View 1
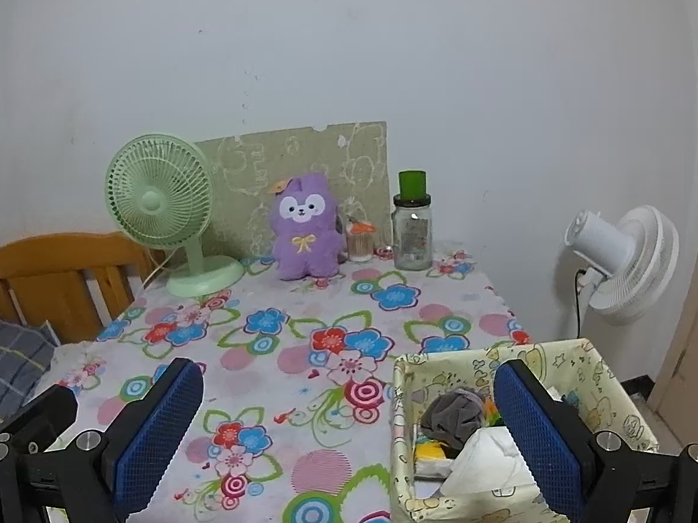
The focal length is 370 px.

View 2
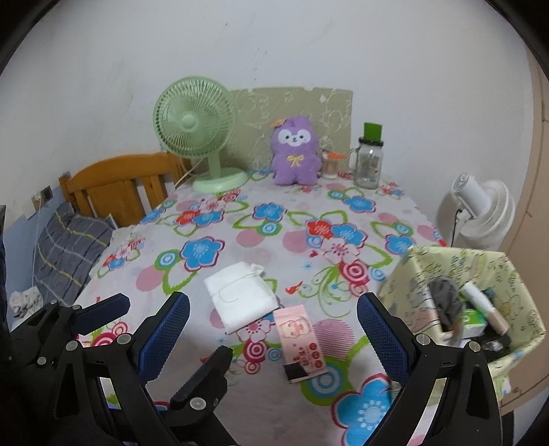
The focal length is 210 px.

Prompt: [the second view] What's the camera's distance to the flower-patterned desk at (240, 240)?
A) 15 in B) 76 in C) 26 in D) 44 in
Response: A

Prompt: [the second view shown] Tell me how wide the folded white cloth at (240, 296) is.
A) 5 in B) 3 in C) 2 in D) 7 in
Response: B

